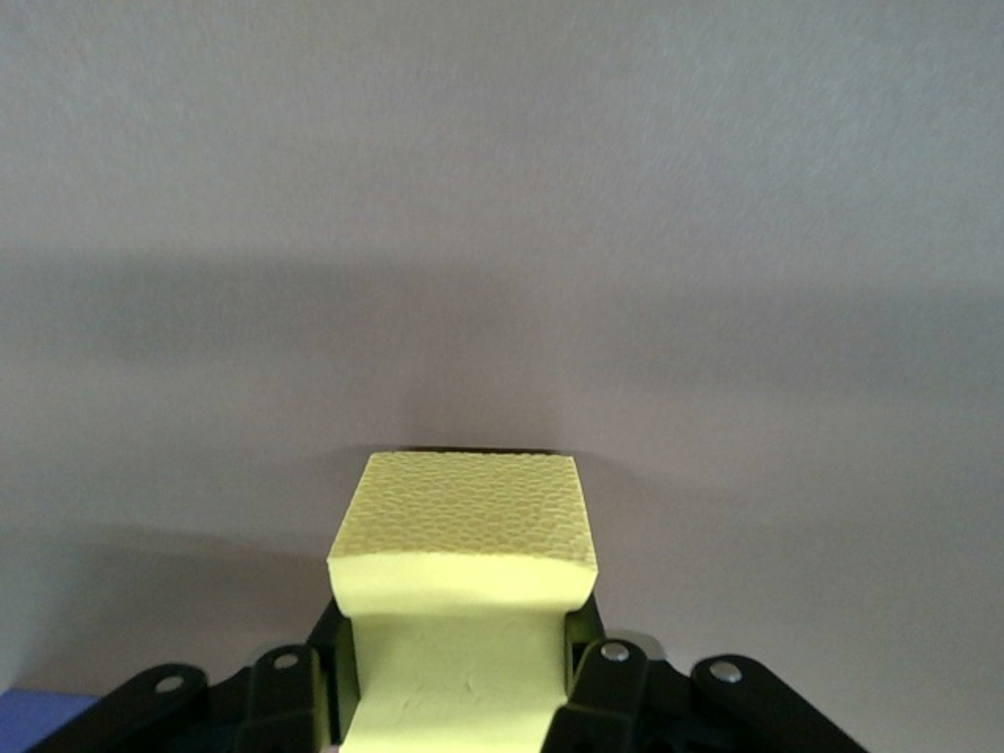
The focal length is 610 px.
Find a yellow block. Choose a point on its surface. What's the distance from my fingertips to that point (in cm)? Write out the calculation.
Where the fingertips would meet: pixel (465, 600), depth ≈ 16.4 cm
Yellow block: pixel (461, 557), depth ≈ 12.5 cm
Ahead = object depth − fingertip depth = 12.5 − 16.4 = -3.9 cm
Right of the fingertips ≈ 0.2 cm
Down from the fingertips ≈ -2.3 cm
Total distance = √(ahead² + right² + down²) = √((-3.9)² + 0.2² + (-2.3)²) = 4.5 cm
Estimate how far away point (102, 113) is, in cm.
16.9
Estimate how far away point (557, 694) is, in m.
0.134
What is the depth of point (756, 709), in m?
0.096
